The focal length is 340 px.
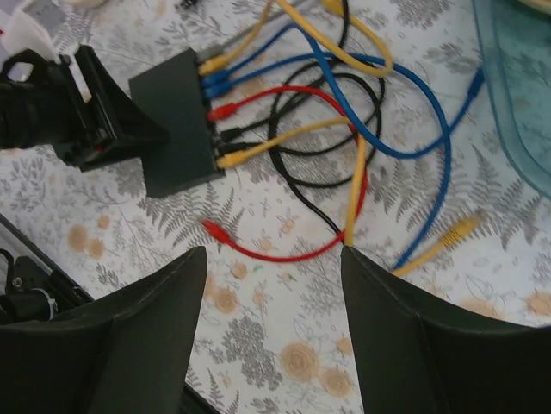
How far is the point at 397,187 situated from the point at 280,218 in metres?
0.12

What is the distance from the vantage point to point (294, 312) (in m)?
0.36

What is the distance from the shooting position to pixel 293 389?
35.5cm

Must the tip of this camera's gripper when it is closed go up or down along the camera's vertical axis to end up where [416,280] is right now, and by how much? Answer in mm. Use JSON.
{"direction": "down", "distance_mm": 47}

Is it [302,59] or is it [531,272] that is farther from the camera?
[302,59]

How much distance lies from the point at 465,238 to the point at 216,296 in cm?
26.8

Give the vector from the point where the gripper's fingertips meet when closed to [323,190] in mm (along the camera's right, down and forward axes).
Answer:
(51, -41, 206)

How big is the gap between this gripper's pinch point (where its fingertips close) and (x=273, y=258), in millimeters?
223

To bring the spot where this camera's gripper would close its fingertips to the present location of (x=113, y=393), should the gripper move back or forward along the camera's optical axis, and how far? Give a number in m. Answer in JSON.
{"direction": "back", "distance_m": 0.081}

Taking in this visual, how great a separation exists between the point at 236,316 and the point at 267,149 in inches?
7.57

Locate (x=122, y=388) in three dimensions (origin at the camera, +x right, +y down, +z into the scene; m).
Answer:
(-0.033, 0.038, 0.071)

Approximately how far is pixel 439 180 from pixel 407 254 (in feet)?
0.24

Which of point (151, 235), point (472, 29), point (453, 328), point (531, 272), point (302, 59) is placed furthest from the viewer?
point (151, 235)

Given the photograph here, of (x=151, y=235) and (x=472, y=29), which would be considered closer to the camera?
(x=472, y=29)

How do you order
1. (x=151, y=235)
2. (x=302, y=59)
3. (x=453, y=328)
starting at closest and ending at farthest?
1. (x=453, y=328)
2. (x=302, y=59)
3. (x=151, y=235)

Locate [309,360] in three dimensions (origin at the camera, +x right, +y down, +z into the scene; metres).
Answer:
(0.035, 0.155, 0.350)

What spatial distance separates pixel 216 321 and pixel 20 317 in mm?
265

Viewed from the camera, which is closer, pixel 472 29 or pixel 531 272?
pixel 531 272

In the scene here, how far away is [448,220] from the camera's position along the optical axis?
1.017ft

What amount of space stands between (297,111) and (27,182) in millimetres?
457

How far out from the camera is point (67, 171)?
1.646 feet

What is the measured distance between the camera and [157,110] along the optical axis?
0.41 metres

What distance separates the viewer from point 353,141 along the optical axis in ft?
1.14

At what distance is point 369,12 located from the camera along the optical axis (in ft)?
1.14

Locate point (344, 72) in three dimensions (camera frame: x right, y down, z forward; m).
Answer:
(0.072, -0.145, 0.354)

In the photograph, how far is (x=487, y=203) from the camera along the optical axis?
299 millimetres

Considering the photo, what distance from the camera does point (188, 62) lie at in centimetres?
39.9
